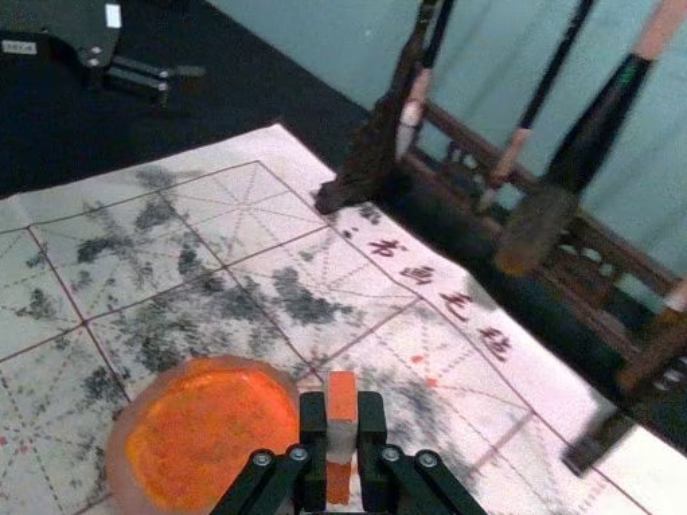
Q: Let me know the depth of point (x=102, y=252).
A. 0.170 meters B. 0.039 meters C. 0.357 meters D. 0.081 meters
A: C
Q: Which is closer to the camera if you compare point (x=432, y=229) and point (x=129, y=332)?
A. point (x=129, y=332) B. point (x=432, y=229)
A: A
Q: Identify the one closer to the camera: point (x=624, y=16) or point (x=188, y=401).
A. point (x=188, y=401) B. point (x=624, y=16)
A: A
Q: Estimate how far from the lens point (x=672, y=326) is.
A. 0.440 meters B. 0.682 meters C. 1.057 meters D. 0.284 meters
A: D
Q: At what distance from the camera does point (x=137, y=172) appear?
A. 0.932 meters B. 0.425 meters C. 2.042 meters
A: B
